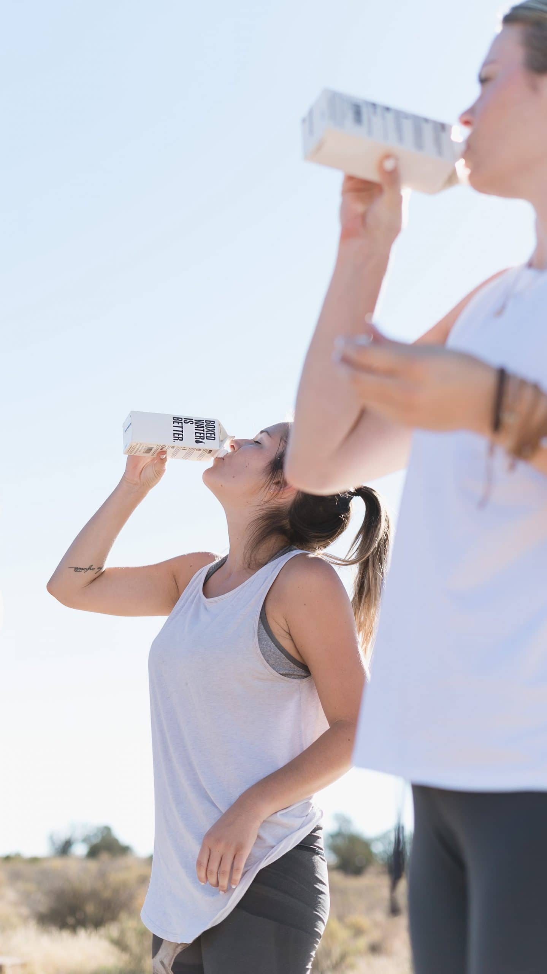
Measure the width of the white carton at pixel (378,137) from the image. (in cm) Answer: 8.3
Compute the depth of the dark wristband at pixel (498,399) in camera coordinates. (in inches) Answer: 53.8
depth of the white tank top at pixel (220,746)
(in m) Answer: 2.310
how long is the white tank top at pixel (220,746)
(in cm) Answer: 60.4
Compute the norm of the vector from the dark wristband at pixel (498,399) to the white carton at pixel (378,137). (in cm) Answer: 39.7
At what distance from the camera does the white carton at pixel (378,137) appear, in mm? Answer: 1602
